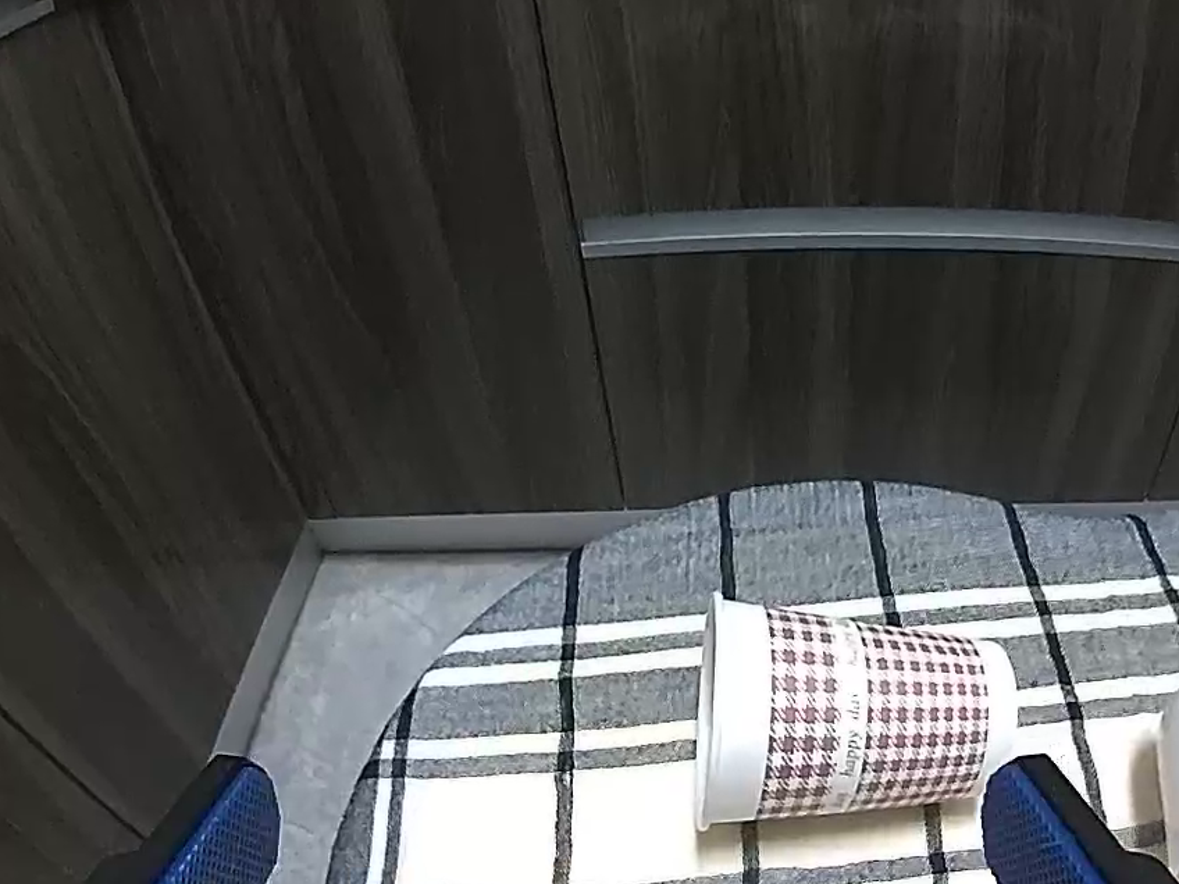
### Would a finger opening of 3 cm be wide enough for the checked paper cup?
no

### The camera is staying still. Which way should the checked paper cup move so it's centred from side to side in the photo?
left

